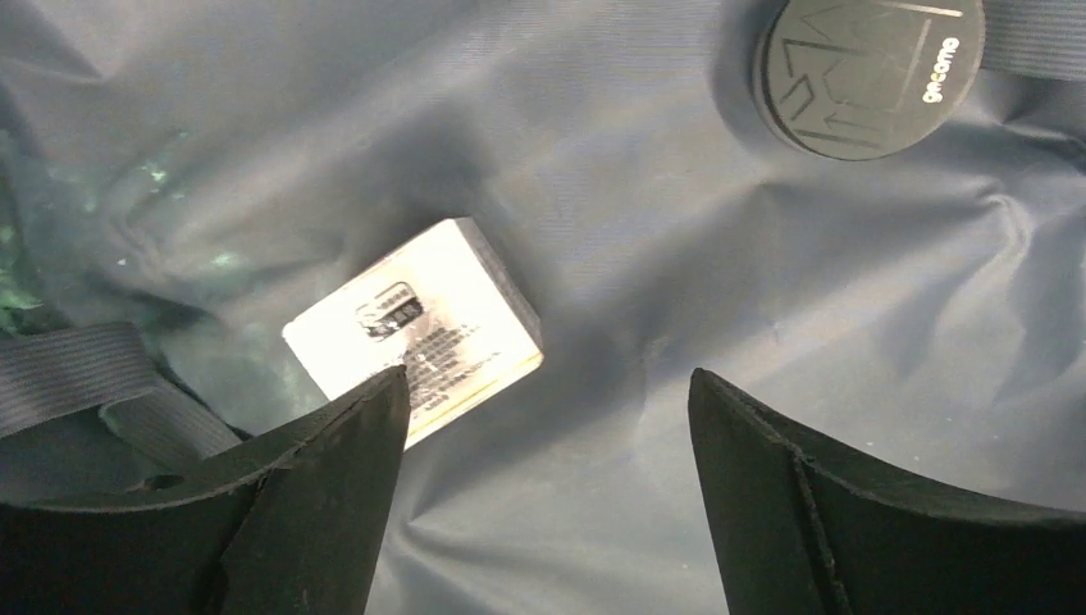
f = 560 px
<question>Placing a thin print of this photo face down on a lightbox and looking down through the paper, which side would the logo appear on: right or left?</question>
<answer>Left</answer>
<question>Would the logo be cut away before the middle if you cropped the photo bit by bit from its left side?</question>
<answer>No</answer>
